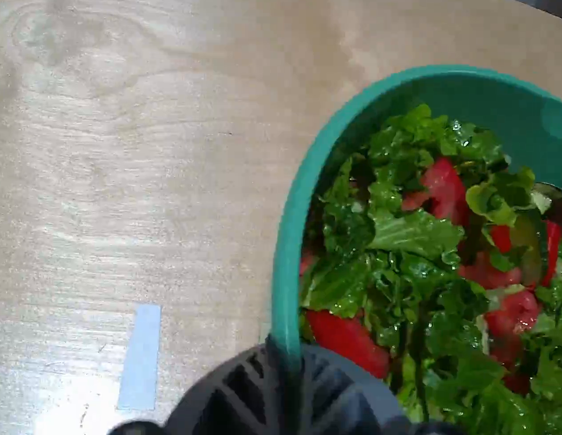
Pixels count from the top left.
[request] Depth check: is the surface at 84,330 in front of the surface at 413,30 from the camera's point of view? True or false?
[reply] true
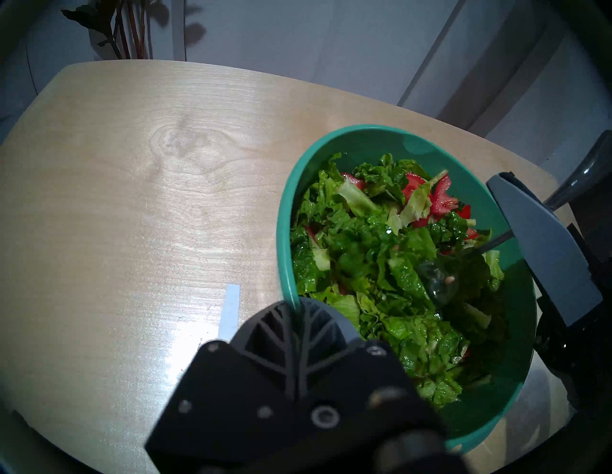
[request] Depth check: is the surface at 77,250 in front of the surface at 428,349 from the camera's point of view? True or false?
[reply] false
